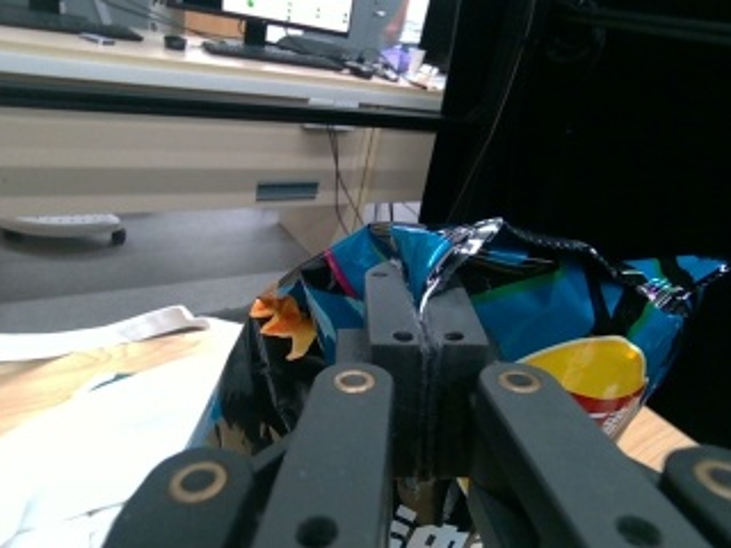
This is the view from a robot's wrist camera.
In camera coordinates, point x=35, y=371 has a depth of 423 mm.
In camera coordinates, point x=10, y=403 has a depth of 391 mm.
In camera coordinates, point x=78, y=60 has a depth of 1107 mm.
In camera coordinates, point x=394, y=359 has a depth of 82 mm.
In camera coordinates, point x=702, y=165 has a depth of 1142 mm.
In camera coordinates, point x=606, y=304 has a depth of 123 mm.
